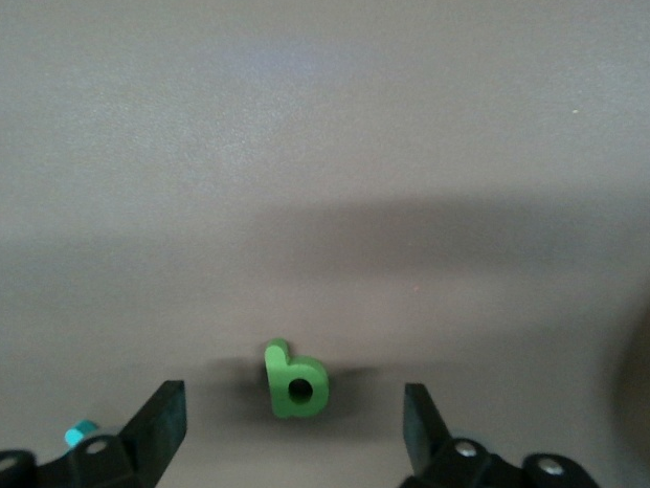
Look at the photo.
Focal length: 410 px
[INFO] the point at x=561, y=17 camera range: 0.146 meters
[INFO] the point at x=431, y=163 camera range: 0.156 meters
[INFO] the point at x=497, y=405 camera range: 0.169 meters
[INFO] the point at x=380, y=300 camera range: 0.165 meters
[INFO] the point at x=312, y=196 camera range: 0.161 meters
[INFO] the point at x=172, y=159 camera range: 0.162 meters
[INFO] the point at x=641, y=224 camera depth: 0.155 meters
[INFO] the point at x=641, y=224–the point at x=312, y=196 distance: 0.128 meters
